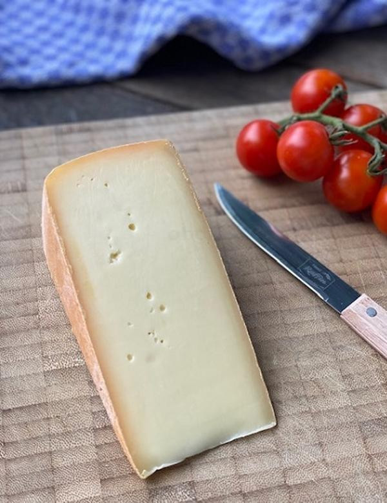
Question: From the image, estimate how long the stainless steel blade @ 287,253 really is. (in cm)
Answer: The longest side of the stainless steel blade @ 287,253 is approximately 8.0 centimetres.

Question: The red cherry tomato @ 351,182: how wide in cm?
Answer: To grasp the red cherry tomato @ 351,182, the gripper must open about 2.8 centimetres.

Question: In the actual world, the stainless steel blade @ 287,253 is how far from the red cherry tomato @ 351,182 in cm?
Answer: The segment joining the stainless steel blade @ 287,253 and the red cherry tomato @ 351,182 has a length of 4.4 centimetres.

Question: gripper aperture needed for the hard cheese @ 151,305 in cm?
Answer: The width of the hard cheese @ 151,305 is 6.5 centimetres.

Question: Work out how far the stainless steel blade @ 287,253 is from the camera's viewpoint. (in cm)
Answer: The stainless steel blade @ 287,253 lies at roughly 49.7 centimetres from the camera.

